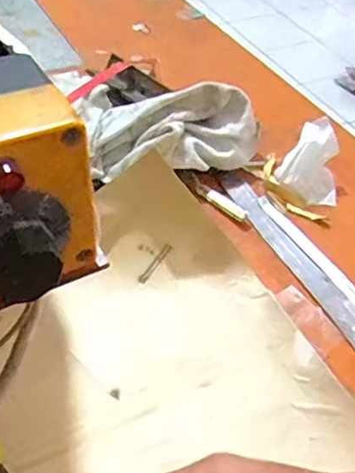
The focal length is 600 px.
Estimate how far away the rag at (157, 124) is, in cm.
60.1
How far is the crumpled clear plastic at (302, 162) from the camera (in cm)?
60.2
